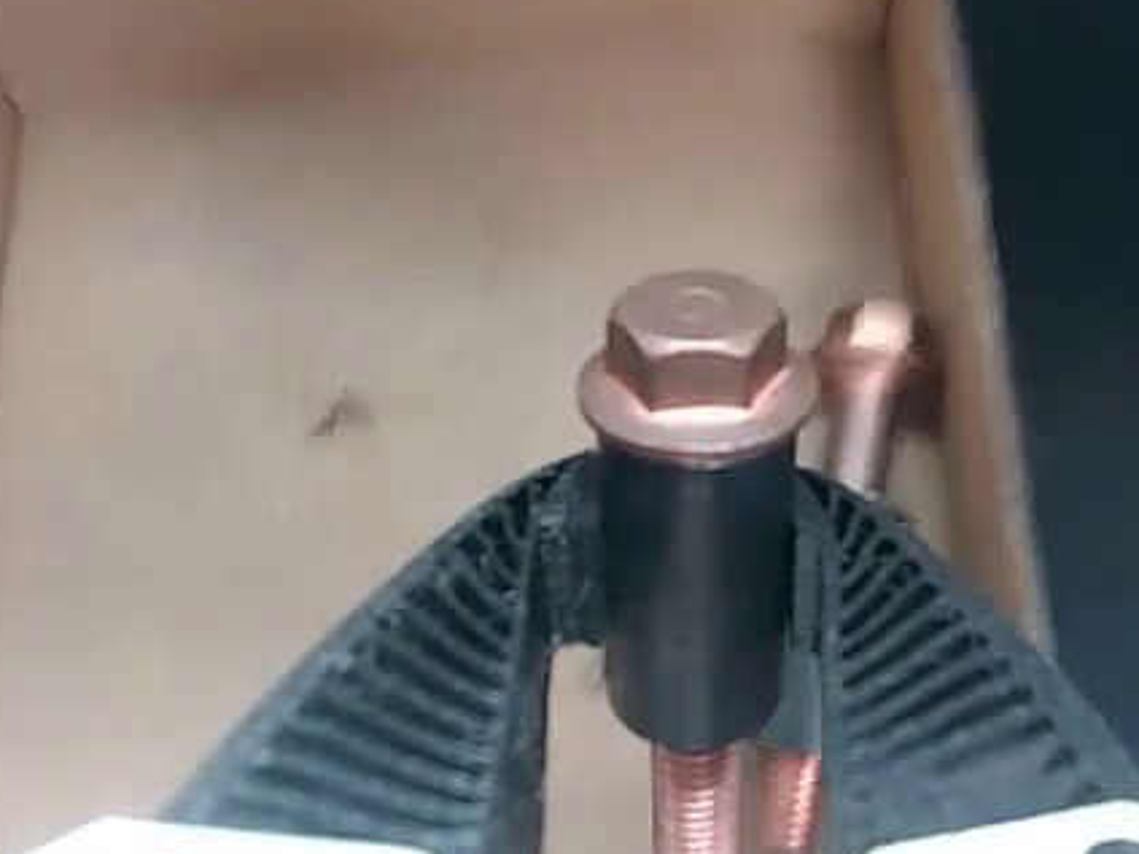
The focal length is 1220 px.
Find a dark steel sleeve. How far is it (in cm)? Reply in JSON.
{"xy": [696, 537], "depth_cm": 11.6}
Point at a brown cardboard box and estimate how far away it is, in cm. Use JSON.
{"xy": [254, 146], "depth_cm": 26.0}
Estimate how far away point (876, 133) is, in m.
0.253
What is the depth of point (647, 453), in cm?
11.2
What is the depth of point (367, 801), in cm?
8.3
